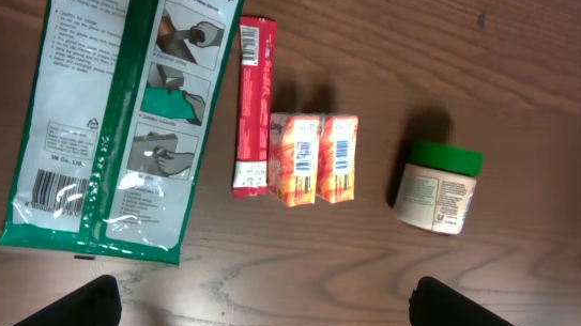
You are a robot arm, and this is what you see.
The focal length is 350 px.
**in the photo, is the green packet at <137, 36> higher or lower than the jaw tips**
Higher

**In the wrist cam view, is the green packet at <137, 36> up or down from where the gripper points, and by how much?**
Up 5.0 centimeters

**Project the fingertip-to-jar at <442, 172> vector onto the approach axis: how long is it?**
21.9 centimeters

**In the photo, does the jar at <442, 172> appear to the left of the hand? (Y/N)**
N

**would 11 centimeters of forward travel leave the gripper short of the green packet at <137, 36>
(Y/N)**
Y

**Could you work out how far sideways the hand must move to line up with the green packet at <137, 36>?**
Left 9.4 centimeters

